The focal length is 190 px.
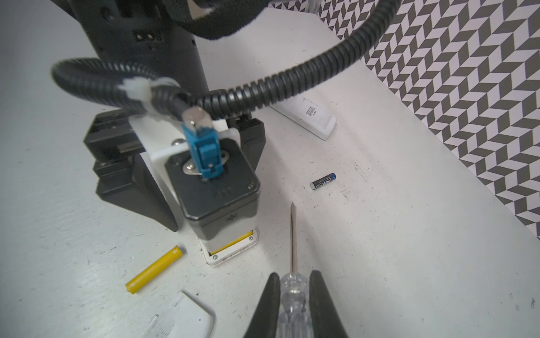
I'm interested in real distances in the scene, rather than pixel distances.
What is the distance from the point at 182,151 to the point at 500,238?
51.1 cm

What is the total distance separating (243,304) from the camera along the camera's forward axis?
0.17m

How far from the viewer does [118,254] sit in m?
0.17

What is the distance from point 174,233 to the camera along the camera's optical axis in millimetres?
186

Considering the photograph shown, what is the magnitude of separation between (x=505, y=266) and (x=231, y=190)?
0.46m

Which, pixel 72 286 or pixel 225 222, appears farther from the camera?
pixel 72 286

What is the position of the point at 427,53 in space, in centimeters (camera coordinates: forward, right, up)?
(42.6, 31.8, 26.4)

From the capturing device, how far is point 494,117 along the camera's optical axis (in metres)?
0.37

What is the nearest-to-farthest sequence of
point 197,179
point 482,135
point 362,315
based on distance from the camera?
point 197,179 → point 362,315 → point 482,135

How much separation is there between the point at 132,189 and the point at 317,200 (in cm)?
19.9

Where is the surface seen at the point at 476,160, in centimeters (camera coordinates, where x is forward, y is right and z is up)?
(41.1, 41.3, 3.6)

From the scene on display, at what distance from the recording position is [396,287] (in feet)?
0.75

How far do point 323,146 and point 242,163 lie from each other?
0.838 ft

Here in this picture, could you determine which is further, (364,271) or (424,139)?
(424,139)

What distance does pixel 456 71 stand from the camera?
15.64 inches

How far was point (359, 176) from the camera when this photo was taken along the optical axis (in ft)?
1.01

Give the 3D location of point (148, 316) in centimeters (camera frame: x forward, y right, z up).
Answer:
(15.1, -11.2, -10.4)

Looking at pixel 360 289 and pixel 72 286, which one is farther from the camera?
pixel 360 289

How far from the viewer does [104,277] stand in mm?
156

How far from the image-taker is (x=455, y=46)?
38.8 centimetres

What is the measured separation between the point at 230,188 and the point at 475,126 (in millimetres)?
538

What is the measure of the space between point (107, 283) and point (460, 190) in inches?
21.39

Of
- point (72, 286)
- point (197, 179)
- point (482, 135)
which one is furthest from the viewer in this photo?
point (482, 135)
